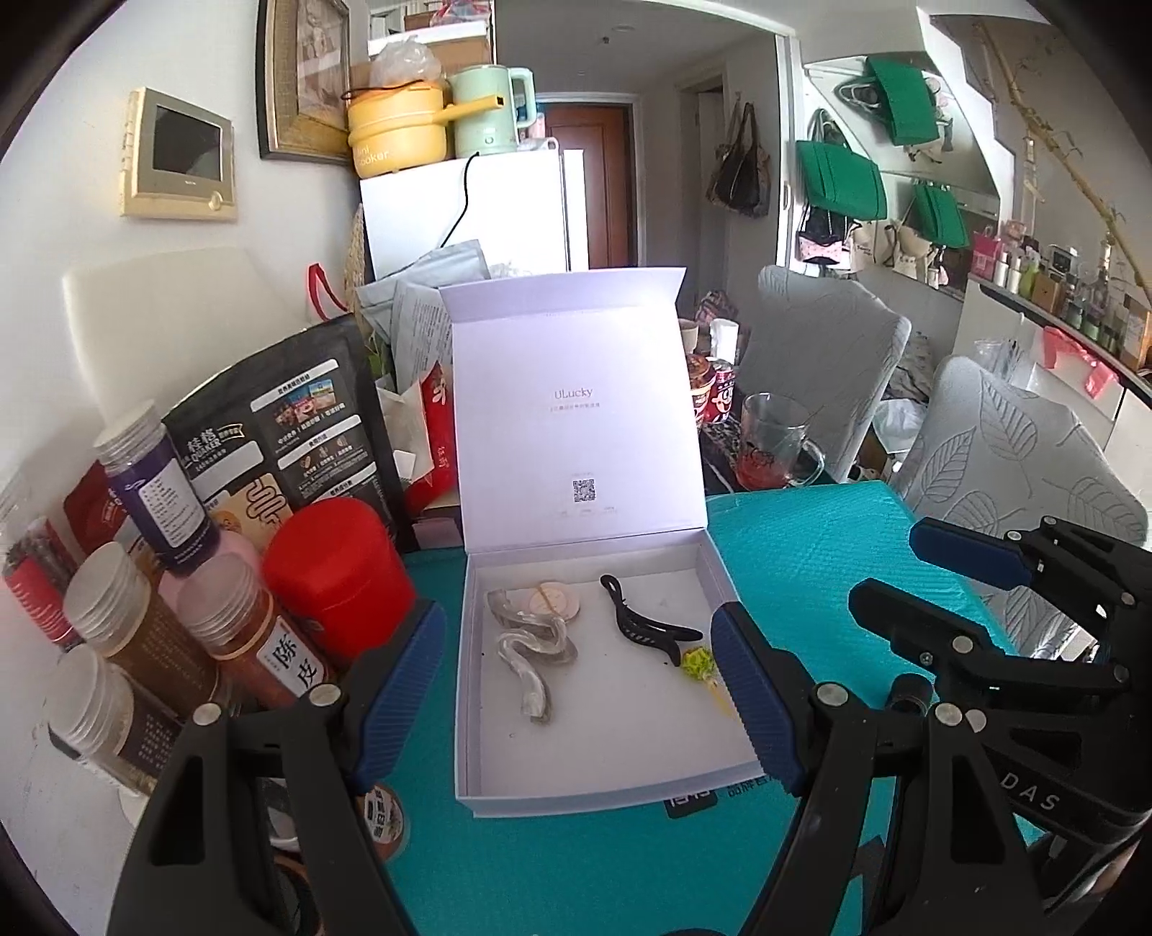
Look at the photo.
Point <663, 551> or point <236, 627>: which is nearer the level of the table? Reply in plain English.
Point <663, 551> is lower.
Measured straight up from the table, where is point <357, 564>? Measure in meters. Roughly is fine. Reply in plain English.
Its height is 0.13 meters.
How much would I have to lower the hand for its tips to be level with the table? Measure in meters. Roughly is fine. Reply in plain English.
The tips are 0.23 meters up.
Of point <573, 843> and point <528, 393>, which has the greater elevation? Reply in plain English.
Point <528, 393> is higher.
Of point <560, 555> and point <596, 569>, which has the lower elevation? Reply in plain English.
It's point <596, 569>.
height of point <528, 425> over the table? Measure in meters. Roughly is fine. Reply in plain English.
It's 0.13 meters up.
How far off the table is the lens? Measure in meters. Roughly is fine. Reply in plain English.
The camera is at 0.34 meters.
